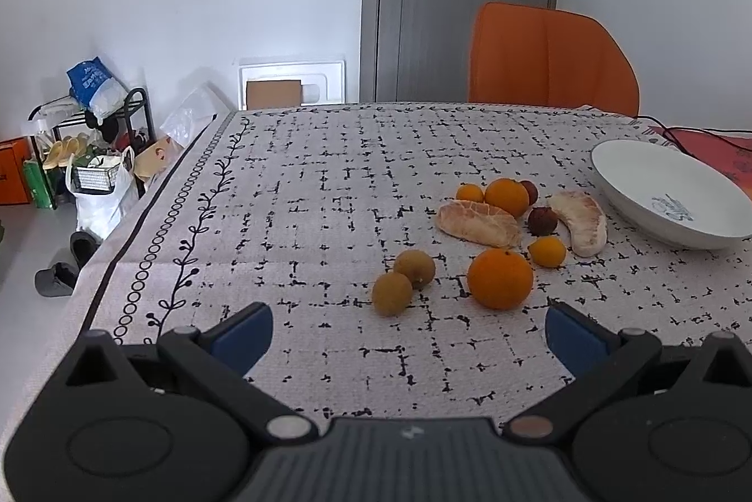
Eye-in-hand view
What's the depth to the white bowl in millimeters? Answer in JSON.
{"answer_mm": 415}
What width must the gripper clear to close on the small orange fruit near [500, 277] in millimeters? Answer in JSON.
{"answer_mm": 43}
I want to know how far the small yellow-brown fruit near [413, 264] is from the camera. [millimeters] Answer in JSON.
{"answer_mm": 274}
